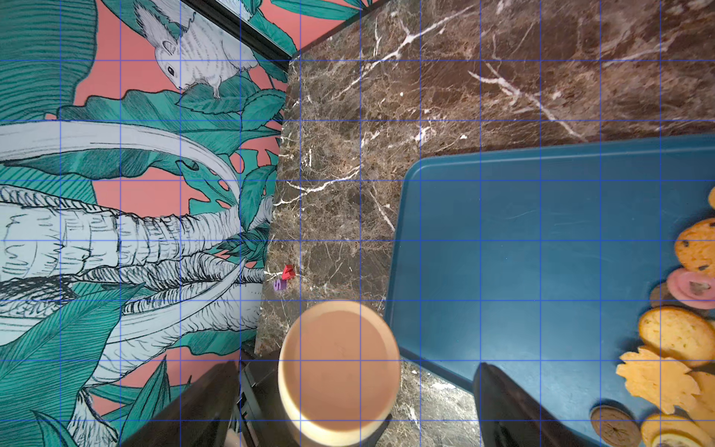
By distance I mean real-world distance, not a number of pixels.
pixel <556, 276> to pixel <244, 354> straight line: 0.674 metres
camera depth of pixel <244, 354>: 0.643 metres
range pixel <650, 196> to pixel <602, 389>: 0.170 metres
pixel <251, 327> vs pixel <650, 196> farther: Pixel <251, 327>
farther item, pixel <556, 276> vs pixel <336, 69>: Pixel <336, 69>
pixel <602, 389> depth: 0.232 metres
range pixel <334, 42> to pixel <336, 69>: 0.061 metres
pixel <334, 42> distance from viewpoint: 0.534 metres
